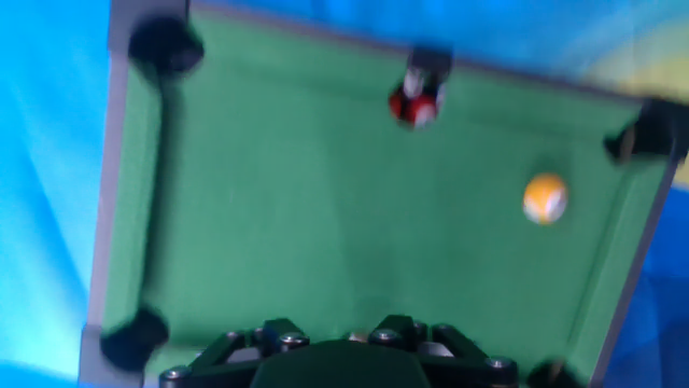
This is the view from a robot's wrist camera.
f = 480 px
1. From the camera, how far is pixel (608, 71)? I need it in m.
~0.364 m
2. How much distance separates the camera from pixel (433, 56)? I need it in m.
~0.277 m
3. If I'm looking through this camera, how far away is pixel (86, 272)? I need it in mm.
~360 mm
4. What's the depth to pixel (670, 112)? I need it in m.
~0.300 m
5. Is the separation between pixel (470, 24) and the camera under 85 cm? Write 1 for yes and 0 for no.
1
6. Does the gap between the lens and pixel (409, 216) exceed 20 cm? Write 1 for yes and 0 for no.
1
